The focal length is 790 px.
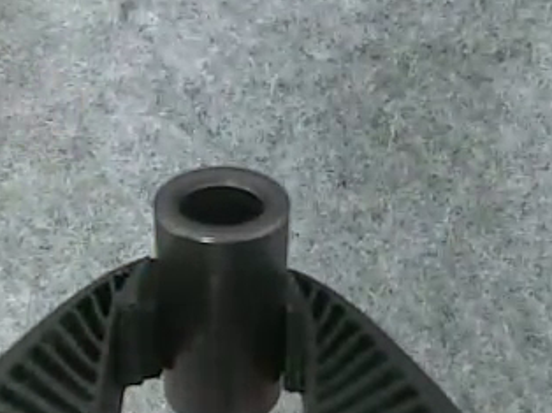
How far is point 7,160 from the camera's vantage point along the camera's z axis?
0.758ft

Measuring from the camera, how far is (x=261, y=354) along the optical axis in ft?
0.404

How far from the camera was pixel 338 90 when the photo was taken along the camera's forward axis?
0.227m

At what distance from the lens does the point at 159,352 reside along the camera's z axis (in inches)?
4.90

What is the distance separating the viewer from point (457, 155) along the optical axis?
0.731 ft

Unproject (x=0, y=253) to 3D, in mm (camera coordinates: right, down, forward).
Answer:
(-79, 14, 228)

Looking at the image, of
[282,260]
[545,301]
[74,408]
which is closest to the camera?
[74,408]

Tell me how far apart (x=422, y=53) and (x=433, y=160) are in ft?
0.103

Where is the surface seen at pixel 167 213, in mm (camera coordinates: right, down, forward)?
(-16, 1, 115)

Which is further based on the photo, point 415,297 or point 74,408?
point 415,297

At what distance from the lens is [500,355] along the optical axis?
216 millimetres

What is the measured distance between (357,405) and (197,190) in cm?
4.1

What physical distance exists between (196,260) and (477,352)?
0.418ft

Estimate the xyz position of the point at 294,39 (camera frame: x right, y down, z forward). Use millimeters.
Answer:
(5, -49, 230)

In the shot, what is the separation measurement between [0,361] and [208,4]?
154 millimetres

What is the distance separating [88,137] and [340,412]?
15.2cm

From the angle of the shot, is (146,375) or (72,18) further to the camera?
(72,18)

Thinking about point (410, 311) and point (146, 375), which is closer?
point (146, 375)

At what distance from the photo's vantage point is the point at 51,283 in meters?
0.226

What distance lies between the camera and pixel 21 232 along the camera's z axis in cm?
22.8

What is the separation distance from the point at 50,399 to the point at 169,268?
0.025m

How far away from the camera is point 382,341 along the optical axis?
111 mm

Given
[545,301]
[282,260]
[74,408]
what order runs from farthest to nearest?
[545,301]
[282,260]
[74,408]
